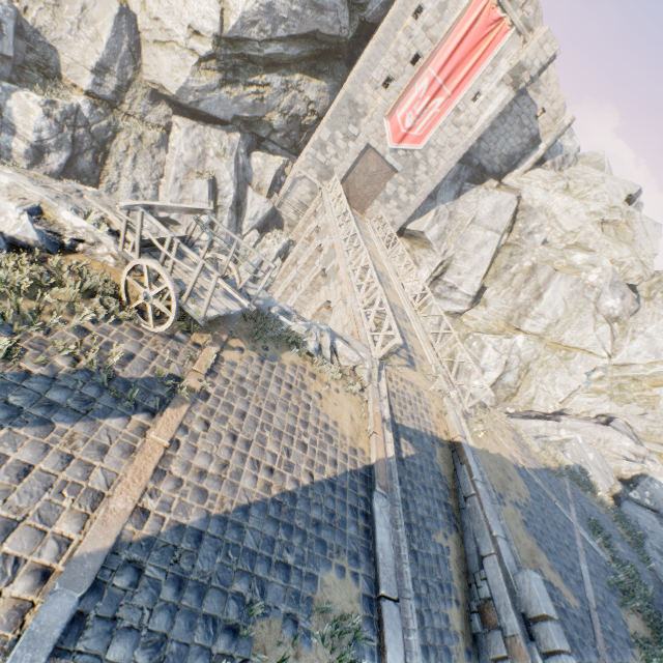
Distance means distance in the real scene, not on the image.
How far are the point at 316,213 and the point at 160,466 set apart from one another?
897 inches

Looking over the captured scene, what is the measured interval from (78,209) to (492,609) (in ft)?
36.6

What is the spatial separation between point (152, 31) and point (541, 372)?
32347 mm

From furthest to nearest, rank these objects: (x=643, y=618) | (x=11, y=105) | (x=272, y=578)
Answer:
(x=11, y=105)
(x=643, y=618)
(x=272, y=578)

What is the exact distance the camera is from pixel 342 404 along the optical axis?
773cm

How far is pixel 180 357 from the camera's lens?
18.9 feet

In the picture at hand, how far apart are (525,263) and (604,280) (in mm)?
5267

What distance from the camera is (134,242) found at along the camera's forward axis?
552 centimetres

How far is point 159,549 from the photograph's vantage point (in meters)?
3.74

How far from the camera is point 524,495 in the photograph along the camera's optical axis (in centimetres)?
1044

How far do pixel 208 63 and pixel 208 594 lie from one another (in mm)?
24209

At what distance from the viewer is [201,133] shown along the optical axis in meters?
20.8

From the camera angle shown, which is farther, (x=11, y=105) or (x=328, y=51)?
(x=328, y=51)

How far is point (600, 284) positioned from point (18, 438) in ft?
102

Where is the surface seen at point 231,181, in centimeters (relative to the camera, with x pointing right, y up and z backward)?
(-652, 977, -2162)

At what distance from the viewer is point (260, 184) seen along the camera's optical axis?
23547 mm

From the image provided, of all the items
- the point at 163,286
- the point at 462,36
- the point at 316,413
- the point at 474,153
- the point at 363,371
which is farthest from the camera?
the point at 474,153

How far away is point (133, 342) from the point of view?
5363mm

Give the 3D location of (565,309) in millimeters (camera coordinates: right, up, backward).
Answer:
(17056, 1626, -24203)

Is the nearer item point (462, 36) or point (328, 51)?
point (462, 36)

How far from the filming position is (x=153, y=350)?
5.50 m

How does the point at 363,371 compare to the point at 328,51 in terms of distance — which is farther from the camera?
the point at 328,51

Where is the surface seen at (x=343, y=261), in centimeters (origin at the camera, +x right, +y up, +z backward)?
(52, 308, -1460)
